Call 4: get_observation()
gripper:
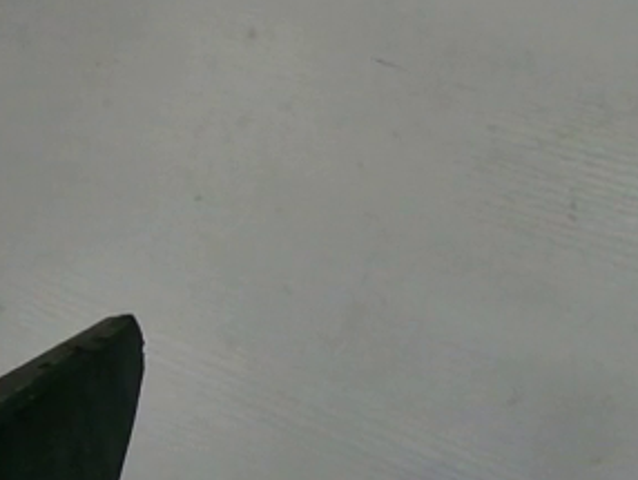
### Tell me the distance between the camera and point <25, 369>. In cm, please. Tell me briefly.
12.3 centimeters.

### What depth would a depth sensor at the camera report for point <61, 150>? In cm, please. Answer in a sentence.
Its depth is about 40.2 centimeters.

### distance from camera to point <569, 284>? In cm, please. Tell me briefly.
33.6 centimeters or so.

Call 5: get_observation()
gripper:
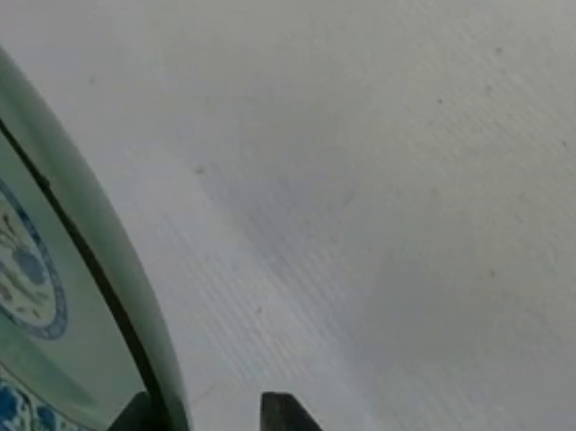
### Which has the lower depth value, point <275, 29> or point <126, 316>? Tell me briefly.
Closer: point <126, 316>

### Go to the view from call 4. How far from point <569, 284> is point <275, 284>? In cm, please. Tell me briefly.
About 12.1 centimeters apart.

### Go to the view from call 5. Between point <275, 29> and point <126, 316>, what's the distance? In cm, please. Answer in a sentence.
The distance is about 30.1 centimeters.

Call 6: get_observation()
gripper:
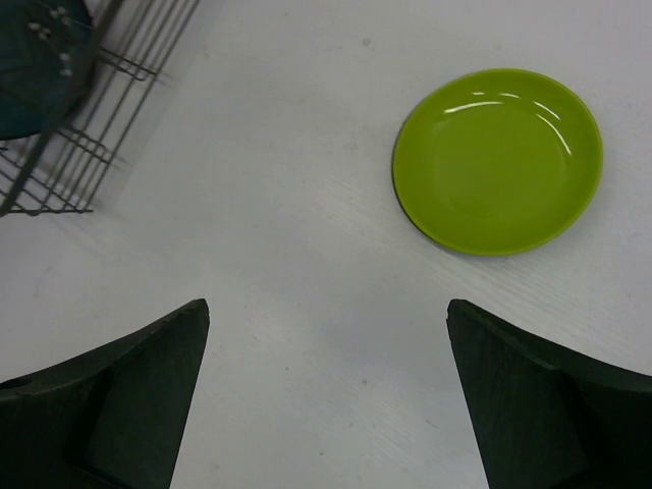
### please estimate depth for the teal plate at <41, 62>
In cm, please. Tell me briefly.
Roughly 41.7 centimeters from the viewpoint.

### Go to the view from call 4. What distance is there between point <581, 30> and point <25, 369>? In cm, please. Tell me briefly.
Roughly 27.8 centimeters in a straight line.

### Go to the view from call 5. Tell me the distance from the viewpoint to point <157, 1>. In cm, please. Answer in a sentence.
The depth is 42.2 centimeters.

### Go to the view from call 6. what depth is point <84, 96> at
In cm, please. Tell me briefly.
Approximately 48.0 centimeters.

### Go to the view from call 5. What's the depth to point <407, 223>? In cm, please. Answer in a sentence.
Its depth is about 35.5 centimeters.

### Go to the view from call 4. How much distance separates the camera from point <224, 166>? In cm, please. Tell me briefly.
About 38.0 centimeters.

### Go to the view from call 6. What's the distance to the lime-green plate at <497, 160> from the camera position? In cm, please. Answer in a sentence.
The depth is 32.0 centimeters.

